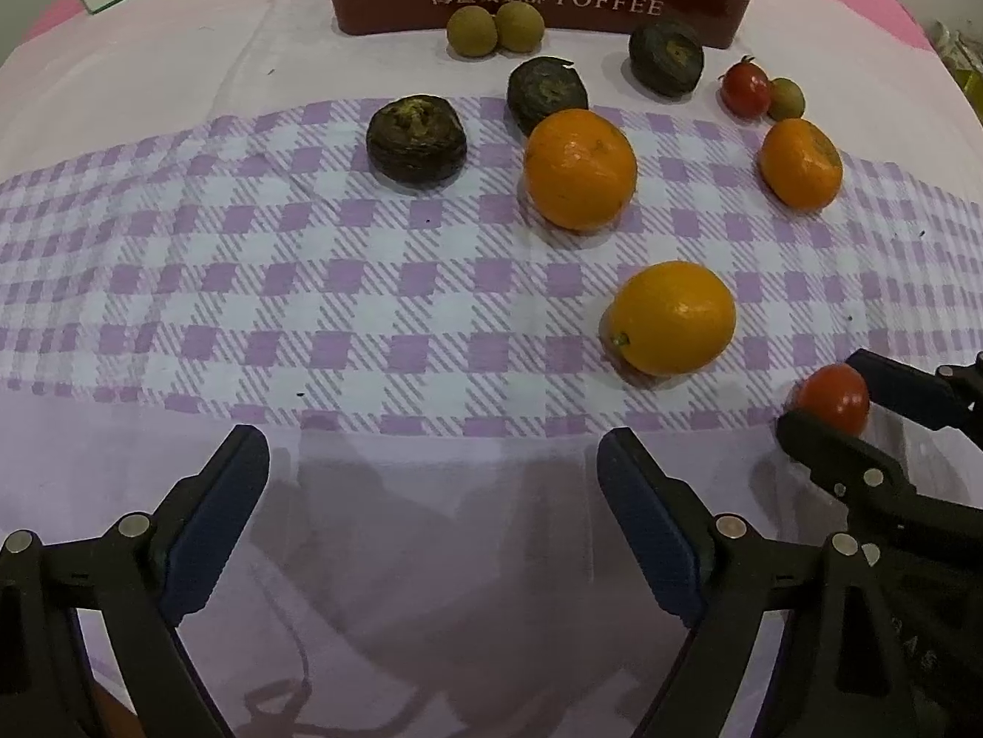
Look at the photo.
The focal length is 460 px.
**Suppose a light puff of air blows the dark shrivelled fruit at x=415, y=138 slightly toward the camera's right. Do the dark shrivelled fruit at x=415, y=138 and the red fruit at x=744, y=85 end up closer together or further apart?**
closer together

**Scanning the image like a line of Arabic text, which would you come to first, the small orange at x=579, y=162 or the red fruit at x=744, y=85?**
the red fruit

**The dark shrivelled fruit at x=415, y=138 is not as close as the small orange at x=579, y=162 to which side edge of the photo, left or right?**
right

